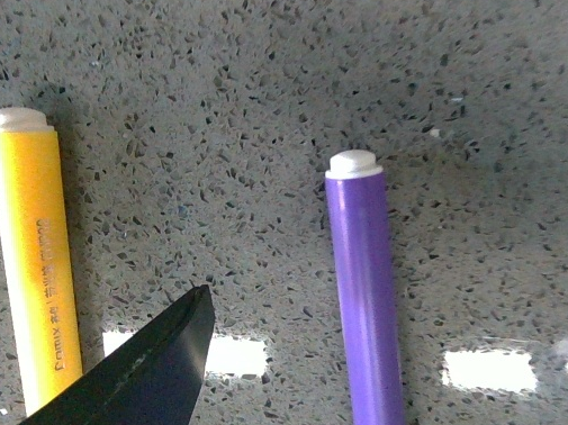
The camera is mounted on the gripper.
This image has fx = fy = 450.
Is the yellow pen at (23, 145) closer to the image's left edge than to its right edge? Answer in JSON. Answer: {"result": "yes"}
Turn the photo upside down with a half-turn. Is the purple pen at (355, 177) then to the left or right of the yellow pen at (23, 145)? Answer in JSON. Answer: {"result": "left"}
